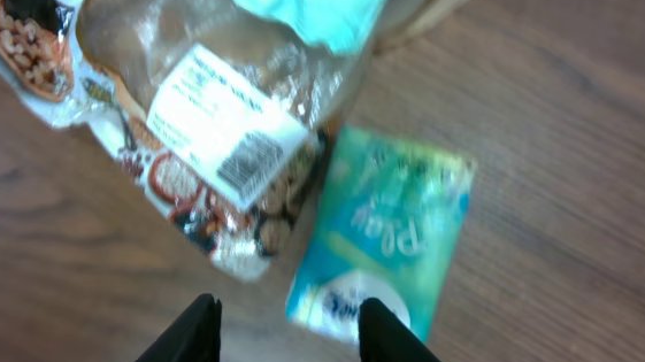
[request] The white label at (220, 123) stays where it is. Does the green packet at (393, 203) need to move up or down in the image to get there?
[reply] up
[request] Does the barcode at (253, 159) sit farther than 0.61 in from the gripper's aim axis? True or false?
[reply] true
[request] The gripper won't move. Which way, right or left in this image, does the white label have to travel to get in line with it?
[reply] right
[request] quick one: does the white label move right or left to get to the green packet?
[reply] right
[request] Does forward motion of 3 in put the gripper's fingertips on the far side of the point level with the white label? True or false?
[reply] true
